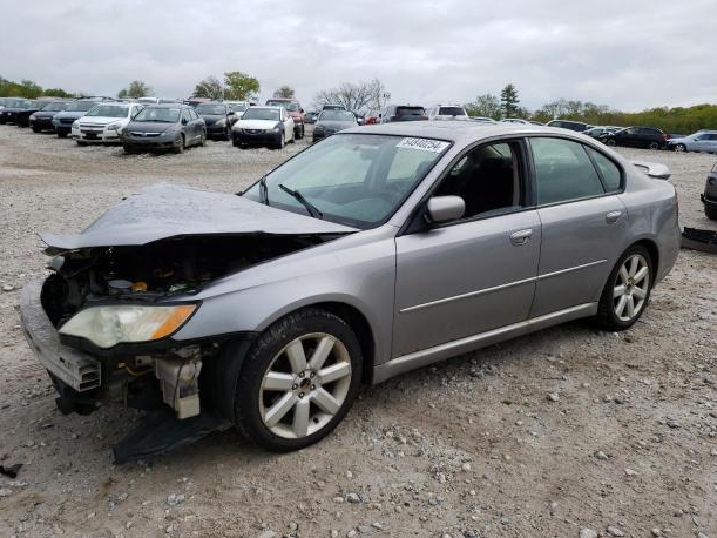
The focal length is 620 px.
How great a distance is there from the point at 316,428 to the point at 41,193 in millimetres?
9526

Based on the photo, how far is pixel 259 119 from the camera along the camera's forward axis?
71.4 ft

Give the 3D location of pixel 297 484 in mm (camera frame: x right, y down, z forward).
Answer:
(-279, 985, 2818)

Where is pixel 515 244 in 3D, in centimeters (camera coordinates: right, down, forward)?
(94, -14, 370)

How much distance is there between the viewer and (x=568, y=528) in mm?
2608

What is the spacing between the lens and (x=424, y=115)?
2372cm

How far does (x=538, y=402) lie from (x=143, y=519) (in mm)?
2273

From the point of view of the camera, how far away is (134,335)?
2.53 metres

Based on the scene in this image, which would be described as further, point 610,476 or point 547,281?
point 547,281

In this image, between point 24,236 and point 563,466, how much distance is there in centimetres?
656

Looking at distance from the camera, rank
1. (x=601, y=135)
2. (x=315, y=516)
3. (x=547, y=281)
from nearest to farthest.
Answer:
(x=315, y=516), (x=547, y=281), (x=601, y=135)

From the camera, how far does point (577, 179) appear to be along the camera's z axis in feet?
14.0

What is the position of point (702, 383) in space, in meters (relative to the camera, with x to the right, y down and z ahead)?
(2.22, 0.74, 3.99)

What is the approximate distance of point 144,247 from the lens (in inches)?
123

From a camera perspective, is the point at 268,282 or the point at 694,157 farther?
the point at 694,157

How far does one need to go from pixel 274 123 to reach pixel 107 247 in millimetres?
19326

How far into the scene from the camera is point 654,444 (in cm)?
327

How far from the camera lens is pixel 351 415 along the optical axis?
3.42m

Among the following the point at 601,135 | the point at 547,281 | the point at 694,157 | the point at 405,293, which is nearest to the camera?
the point at 405,293

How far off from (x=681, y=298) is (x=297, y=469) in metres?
4.26

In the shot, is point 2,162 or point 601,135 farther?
point 601,135

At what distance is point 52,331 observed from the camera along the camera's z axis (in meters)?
2.91

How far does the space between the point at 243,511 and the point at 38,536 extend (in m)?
0.80
